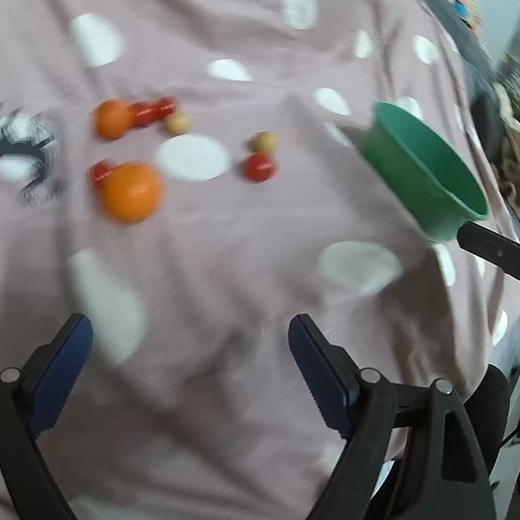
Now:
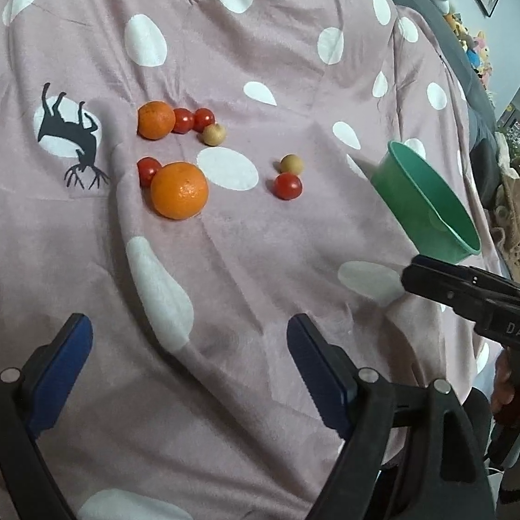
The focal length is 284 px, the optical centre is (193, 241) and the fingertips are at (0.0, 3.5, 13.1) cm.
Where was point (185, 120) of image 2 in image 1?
[141, 114]
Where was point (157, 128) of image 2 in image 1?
[111, 128]
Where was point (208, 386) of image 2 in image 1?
[153, 405]
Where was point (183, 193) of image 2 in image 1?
[133, 195]
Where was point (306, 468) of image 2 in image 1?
[280, 480]
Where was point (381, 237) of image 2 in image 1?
[371, 212]
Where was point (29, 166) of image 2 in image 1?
out of view
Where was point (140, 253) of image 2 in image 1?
[82, 269]
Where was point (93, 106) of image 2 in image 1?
[47, 117]
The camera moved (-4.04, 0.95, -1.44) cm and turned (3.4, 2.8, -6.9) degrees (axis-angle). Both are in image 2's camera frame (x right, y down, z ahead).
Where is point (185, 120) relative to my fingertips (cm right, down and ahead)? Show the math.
Same point in image 1: (141, 114)
Lens distortion: significant, but it mostly cancels in the depth
Corrected for the turn = (141, 114) rotated by (-3.4, -2.8, 6.9) degrees = (142, 127)
Disparity in x = 142 - 185 = -43 px
Pixels from centre = 142 - 193 = -51 px
Depth = (focal length · move right - pixels from centre · move ahead) / disparity = (284 · (-4.04) - (-51) · (-1.44)) / (-43) = (-1147.36 - 73.44) / (-43) = -1220.8 / (-43) = 28.4 cm
Right of the camera ≈ -0.8 cm
Down from the camera ≈ -12.9 cm
From the fingertips = (right, down, depth) - fingertips = (-0.8, -12.9, 28.4) - (0.0, 3.5, 13.1) = (-0.8, -16.4, 15.3) cm
Would closing now pinch that exact spot? no
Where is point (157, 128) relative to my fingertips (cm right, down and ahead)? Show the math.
Same point in image 1: (111, 128)
Lens distortion: too large to triangulate
Depth ≈ 26.9 cm
Right of the camera ≈ -3.6 cm
Down from the camera ≈ -11.4 cm
From the fingertips = (right, down, depth) - fingertips = (-3.6, -11.4, 26.9) - (0.0, 3.5, 13.1) = (-3.6, -14.9, 13.8) cm
Would closing now pinch that exact spot? no
